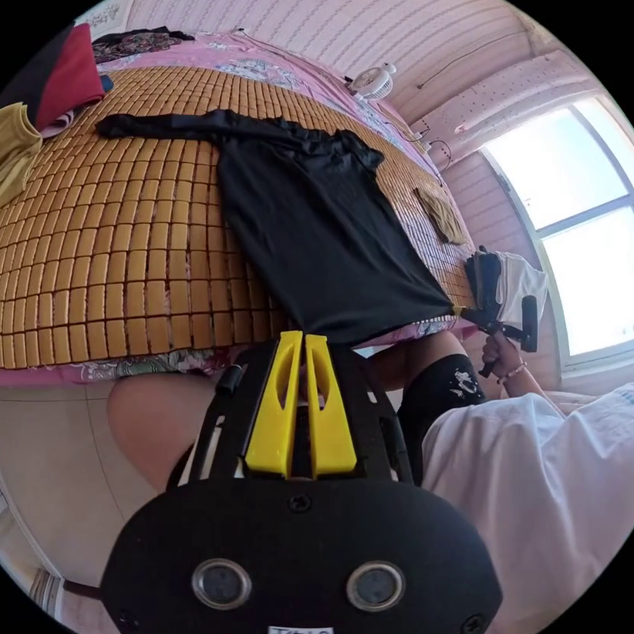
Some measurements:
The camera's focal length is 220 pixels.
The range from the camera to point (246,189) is 27.5cm.
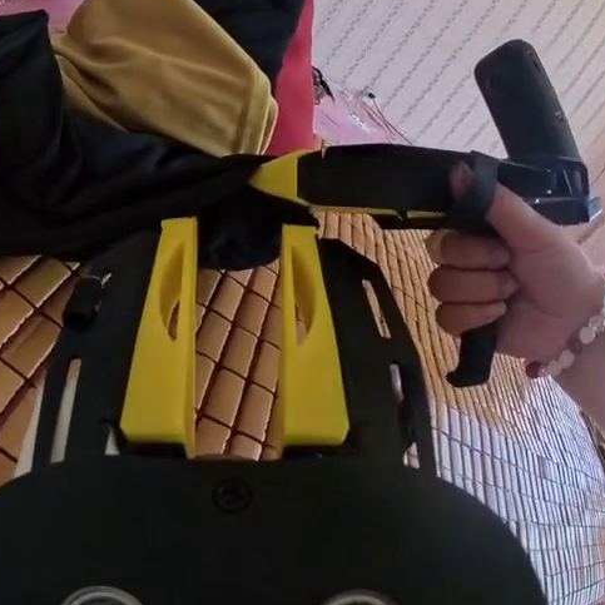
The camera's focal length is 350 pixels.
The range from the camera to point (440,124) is 168.6cm.
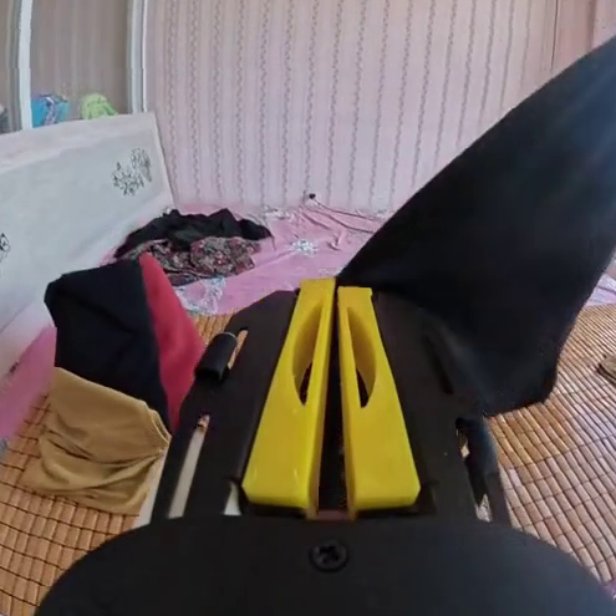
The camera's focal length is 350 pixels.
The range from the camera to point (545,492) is 48.6cm.
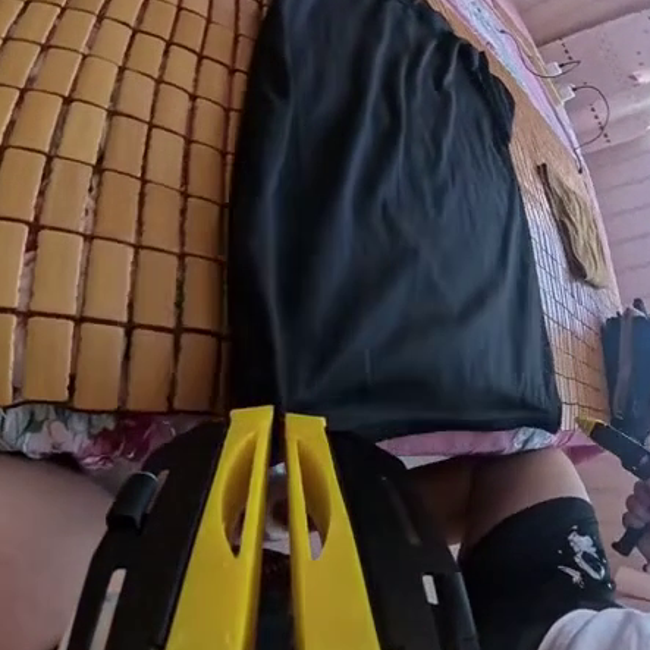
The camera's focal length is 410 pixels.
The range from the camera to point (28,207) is 14.6cm.
